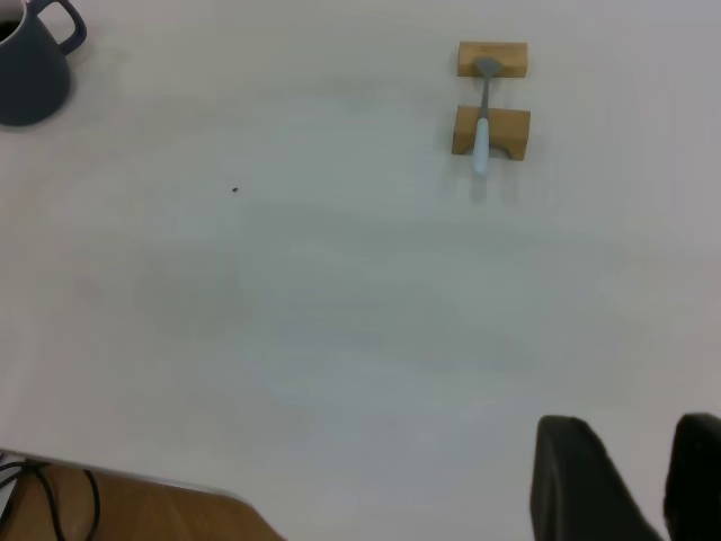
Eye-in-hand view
Query: For the point at 661,29 and the point at 527,302, which is farther from the camera?
a: the point at 527,302
b: the point at 661,29
Result: b
Query: Would the point at 85,469 be more than 1000 mm from the camera in this shot?
a: No
b: Yes
Result: a
Query: Distance, the point at 661,29 to the point at 615,195?
a: 326 mm
b: 536 mm
c: 198 mm
d: 121 mm
Result: c
Query: Distance of the point at 27,478 from the lens?
a: 219 mm
b: 985 mm
c: 2090 mm
d: 464 mm
Result: d
Query: Report the depth value at the point at 616,422.
a: 462 mm
b: 733 mm
Result: a
